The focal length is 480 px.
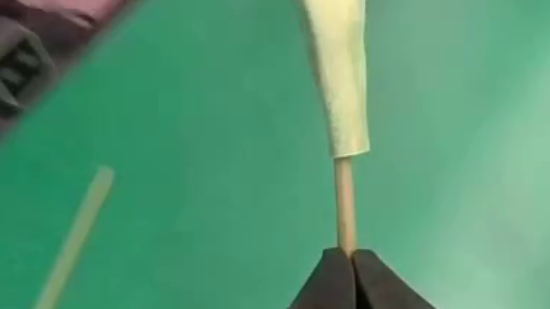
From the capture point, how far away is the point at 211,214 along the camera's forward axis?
31.3 centimetres

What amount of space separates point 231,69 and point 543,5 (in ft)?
0.98

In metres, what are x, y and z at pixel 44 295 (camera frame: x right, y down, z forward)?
(-0.136, 0.083, 0.282)

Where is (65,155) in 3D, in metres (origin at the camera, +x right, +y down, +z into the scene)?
(-0.147, 0.002, 0.343)

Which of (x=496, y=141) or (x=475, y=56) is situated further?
(x=475, y=56)

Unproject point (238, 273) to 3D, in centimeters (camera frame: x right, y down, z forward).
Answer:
(-2.2, 7.3, 28.8)

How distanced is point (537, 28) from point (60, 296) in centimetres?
43.6

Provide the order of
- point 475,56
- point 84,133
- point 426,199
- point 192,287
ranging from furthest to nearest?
point 475,56 → point 84,133 → point 426,199 → point 192,287

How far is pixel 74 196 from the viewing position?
323 millimetres

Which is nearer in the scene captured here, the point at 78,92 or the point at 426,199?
the point at 426,199

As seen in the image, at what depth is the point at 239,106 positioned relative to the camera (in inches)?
14.59

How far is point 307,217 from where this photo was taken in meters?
0.31

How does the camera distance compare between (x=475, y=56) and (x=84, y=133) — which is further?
(x=475, y=56)

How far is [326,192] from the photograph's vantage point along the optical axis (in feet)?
1.06

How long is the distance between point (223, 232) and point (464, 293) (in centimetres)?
15.4

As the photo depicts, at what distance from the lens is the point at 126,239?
303mm

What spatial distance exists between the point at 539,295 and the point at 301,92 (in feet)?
0.72

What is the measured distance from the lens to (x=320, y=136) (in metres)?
0.35

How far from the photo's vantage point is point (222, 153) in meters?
0.34

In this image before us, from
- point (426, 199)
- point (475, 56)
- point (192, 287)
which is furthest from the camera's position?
point (475, 56)

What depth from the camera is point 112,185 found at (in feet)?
1.08

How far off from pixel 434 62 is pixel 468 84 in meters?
0.03

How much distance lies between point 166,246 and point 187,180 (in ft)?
0.17
